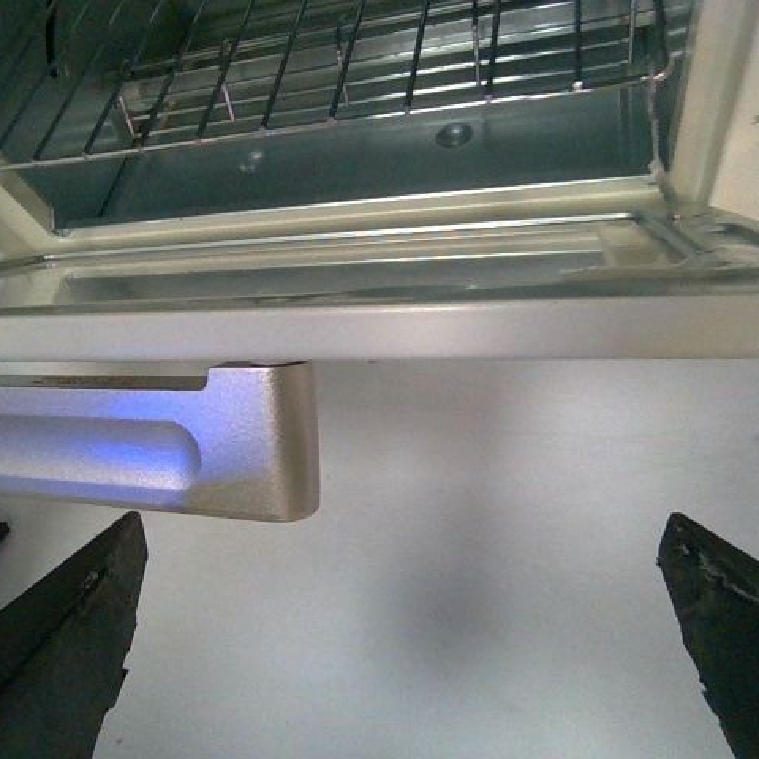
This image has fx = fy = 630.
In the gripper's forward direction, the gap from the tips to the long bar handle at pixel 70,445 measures 3.1cm.
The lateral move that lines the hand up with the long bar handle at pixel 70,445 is 6.3cm to the left.
